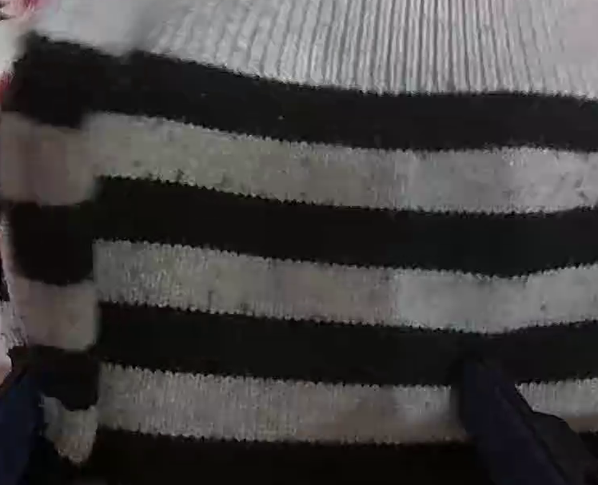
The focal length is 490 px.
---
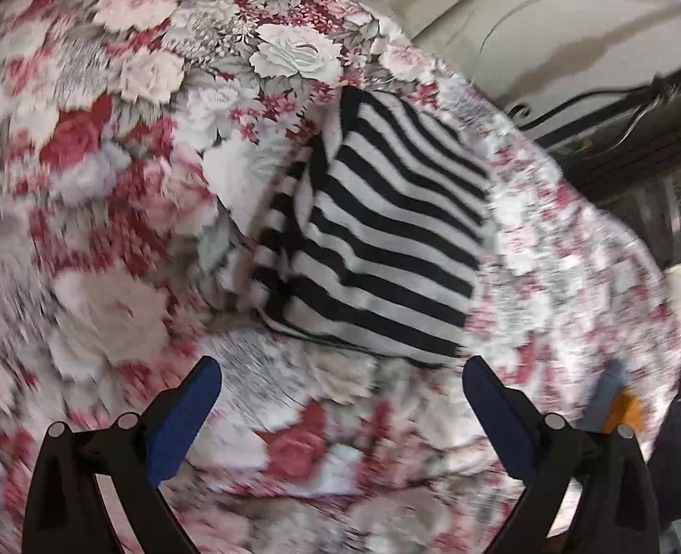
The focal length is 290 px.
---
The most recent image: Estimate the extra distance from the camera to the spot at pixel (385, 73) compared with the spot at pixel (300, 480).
0.087 m

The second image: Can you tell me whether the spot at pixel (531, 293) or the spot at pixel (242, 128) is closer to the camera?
the spot at pixel (242, 128)

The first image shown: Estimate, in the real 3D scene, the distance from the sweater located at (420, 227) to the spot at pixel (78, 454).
0.096 m

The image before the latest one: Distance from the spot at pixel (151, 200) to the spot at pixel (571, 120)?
0.113 m

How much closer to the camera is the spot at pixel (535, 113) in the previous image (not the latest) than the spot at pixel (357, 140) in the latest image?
0.089 m

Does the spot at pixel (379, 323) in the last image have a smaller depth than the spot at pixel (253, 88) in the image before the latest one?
no

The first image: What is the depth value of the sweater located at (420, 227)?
0.111 m

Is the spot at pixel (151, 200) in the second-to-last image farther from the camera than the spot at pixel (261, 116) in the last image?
no

